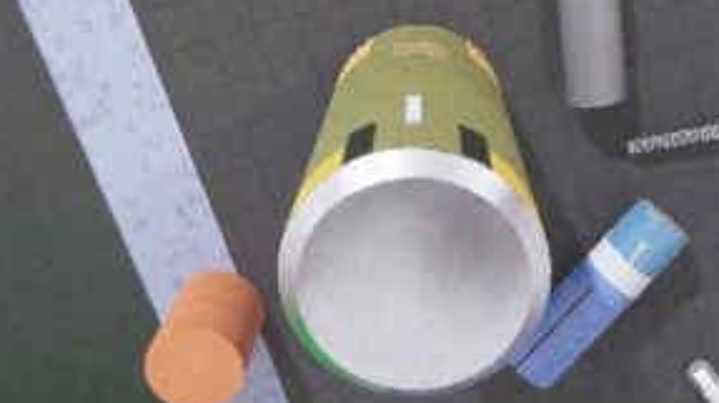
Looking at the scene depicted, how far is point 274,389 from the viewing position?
1.140 ft

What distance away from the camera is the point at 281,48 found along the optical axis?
302 mm

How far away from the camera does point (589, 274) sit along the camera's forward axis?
12.02 inches

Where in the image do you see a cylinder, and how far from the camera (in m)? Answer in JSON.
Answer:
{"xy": [206, 341], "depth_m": 0.295}

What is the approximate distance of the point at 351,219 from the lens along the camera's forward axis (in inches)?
6.94

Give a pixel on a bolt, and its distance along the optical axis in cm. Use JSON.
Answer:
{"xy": [687, 136], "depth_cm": 29.8}

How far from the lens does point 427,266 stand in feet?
0.587

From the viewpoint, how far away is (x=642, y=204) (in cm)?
30.0

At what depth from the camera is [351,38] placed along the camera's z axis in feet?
0.982

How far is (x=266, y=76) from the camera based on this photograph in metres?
0.306

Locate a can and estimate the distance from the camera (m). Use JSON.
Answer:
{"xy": [414, 224], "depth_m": 0.176}
